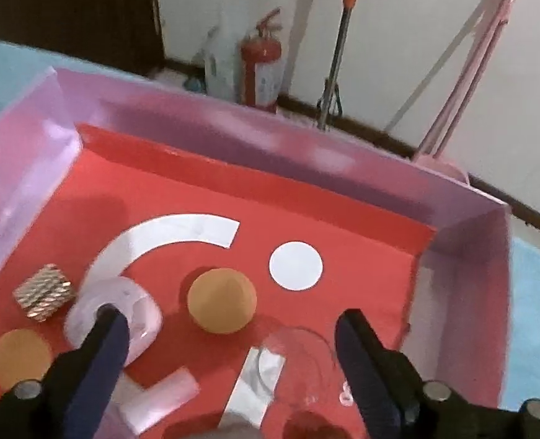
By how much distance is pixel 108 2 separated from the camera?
953mm

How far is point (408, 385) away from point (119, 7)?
4.209 feet

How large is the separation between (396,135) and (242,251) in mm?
1125

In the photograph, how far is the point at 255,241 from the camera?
23.8 cm

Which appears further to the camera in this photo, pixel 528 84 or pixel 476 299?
pixel 528 84

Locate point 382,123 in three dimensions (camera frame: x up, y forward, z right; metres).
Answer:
(0.317, 1.209, 0.382)

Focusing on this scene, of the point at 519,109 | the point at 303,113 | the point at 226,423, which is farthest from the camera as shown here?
the point at 303,113

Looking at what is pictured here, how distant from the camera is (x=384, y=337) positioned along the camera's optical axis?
210 mm

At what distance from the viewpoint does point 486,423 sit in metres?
0.07

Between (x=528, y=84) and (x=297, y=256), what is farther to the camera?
(x=528, y=84)

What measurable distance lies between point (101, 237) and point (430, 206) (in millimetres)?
207

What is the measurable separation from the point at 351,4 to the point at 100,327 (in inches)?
35.67

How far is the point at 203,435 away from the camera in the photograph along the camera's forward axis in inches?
6.34

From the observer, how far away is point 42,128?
229 mm

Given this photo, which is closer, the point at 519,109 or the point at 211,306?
the point at 211,306

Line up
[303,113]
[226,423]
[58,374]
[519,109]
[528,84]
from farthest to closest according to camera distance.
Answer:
[303,113], [519,109], [528,84], [226,423], [58,374]

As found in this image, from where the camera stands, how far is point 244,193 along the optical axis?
246mm

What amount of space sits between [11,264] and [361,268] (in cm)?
22.9

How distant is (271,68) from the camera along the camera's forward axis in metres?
1.12

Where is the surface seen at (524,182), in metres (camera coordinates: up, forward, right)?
(0.123, 1.088, 0.880)

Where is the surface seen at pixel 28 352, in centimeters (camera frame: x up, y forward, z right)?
(-7.3, 16.6, -12.8)

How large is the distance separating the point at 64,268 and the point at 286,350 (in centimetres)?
14.6

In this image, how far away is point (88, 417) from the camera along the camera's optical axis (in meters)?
0.07
